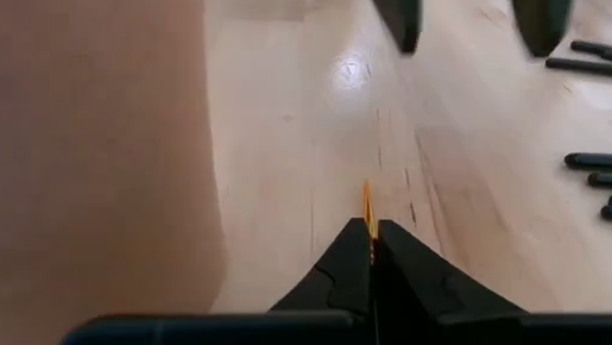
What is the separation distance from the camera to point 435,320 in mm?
56

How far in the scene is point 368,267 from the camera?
0.254 ft

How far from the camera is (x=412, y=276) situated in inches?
2.74

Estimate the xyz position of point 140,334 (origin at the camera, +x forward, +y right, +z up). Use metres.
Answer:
(0.036, -0.015, -0.015)

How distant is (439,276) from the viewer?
0.07 metres

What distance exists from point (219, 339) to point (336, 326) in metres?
0.01

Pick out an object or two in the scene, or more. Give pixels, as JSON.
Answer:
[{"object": "thin paintbrush", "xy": [368, 208]}]

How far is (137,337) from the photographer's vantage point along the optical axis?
0.04 m

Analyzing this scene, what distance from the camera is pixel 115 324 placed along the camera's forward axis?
38 mm

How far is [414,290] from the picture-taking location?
0.07 m

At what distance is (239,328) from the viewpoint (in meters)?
0.04

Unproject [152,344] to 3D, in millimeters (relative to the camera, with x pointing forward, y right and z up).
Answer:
(36, -14, -16)
